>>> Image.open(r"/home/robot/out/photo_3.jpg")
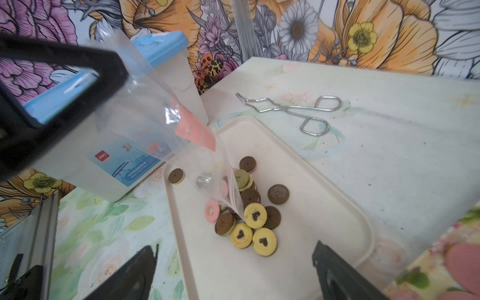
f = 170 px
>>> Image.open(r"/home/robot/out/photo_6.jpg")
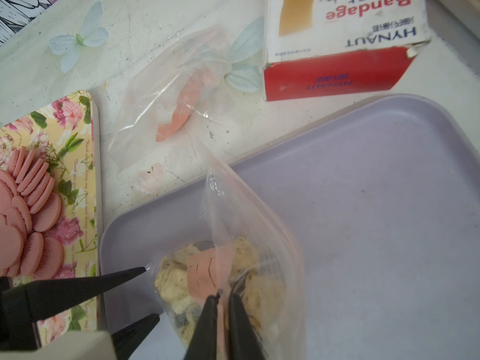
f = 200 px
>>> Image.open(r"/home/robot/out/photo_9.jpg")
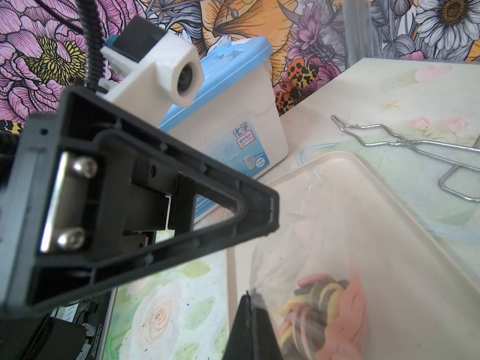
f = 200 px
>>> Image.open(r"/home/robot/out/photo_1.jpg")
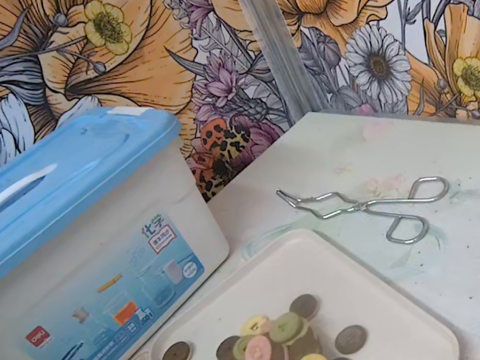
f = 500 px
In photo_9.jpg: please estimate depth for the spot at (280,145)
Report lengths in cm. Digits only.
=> 36.5
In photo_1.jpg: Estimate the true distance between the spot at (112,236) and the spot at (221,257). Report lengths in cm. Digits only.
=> 13.4
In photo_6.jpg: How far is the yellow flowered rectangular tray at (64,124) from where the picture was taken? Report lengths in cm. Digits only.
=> 25.4
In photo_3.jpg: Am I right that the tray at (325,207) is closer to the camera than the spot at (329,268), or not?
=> no
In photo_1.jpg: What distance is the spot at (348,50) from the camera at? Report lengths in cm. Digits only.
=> 79.4
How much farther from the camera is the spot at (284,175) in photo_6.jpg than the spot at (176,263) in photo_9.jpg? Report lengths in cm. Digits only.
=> 10.5
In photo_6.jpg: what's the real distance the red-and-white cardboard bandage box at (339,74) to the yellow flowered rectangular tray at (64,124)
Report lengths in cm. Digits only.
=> 32.6
